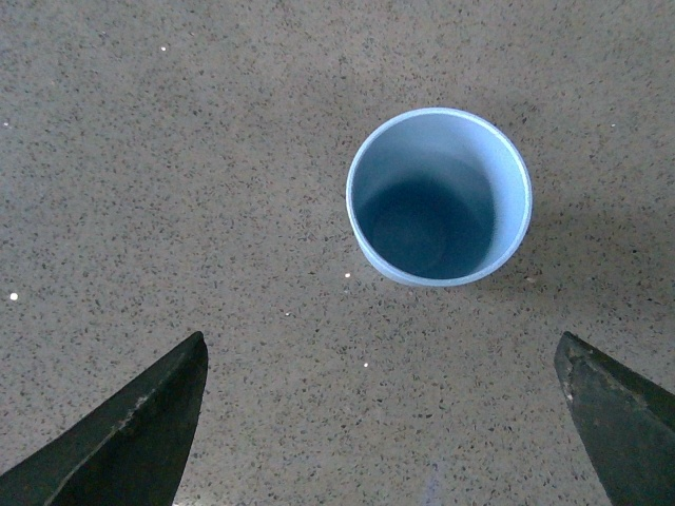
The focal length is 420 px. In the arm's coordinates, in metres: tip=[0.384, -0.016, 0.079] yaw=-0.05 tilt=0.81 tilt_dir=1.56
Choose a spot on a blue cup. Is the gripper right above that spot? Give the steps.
Blue cup: at (439, 189)
Spot straight below the gripper: (357, 368)
Error right in the picture ≈ 0.048 m
Error up in the picture ≈ 0.104 m
Picture right, in the arm's axes = (cos(yaw), sin(yaw)) = (cos(-0.05), sin(-0.05)) = (0.999, -0.050)
Picture up, in the arm's axes = (-sin(yaw), cos(yaw)) = (0.050, 0.999)
Move = error right × picture right + error up × picture up = 0.048 × (0.999, -0.050) + 0.104 × (0.050, 0.999) = (0.053, 0.101) m
Target = tip + move = (0.384, -0.016) + (0.053, 0.101) = (0.437, 0.085) m
Distance to move = √(0.053² + 0.101²) = 0.114 m
Lined up (within 0.02 m)? 0.114 ≥ 0.02, so no
